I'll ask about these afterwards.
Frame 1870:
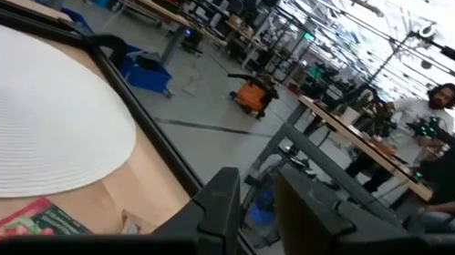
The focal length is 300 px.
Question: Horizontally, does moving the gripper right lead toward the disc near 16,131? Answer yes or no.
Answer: no

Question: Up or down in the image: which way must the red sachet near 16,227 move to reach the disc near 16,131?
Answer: up

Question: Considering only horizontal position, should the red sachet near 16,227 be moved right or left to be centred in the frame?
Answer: right

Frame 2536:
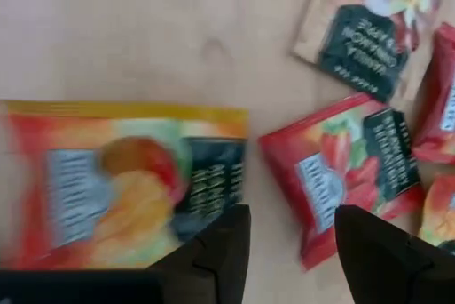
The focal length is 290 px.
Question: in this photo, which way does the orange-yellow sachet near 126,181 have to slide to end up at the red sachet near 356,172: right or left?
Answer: right

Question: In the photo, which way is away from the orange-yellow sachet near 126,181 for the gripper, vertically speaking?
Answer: down

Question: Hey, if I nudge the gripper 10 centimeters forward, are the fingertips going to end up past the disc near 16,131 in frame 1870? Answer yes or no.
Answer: no

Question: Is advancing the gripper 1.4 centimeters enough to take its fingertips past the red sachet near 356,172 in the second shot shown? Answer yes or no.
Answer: no

